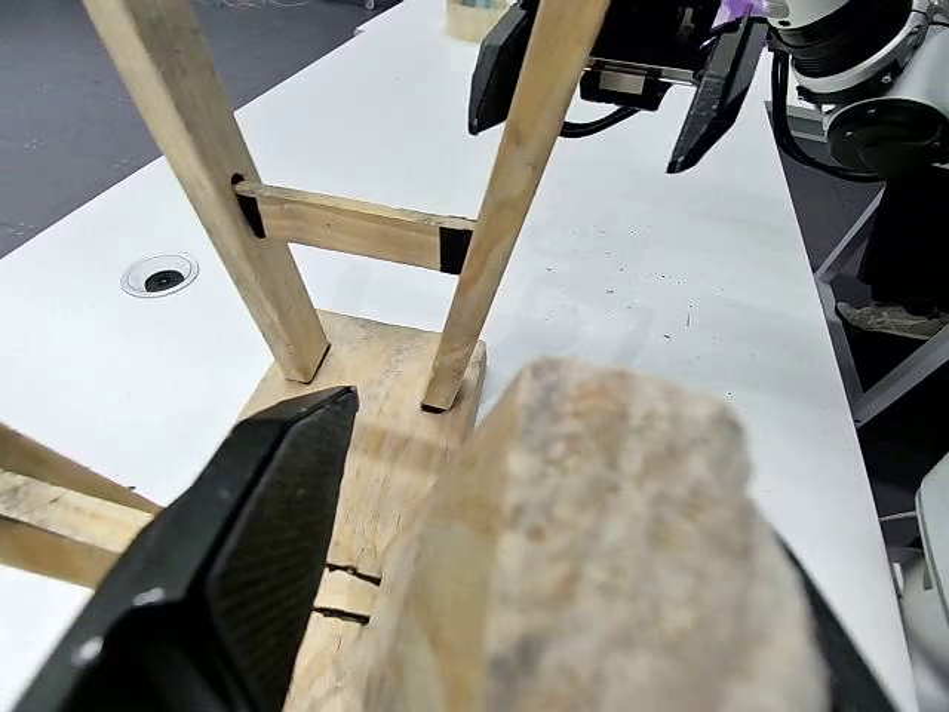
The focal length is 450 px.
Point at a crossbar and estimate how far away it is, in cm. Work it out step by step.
Pixel: (355, 227)
Edge pixels: (347, 253), (356, 201)
Apparent size = sqrt((356 - 347)^2 + (253 - 201)^2) = 53 px
True size: about 2.4 cm
Distance = focal length * true size / apparent size = 450 * 2.4 / 53 = 20.4 cm
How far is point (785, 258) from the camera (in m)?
0.477
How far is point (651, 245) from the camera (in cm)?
47.1
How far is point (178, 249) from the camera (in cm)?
41.4
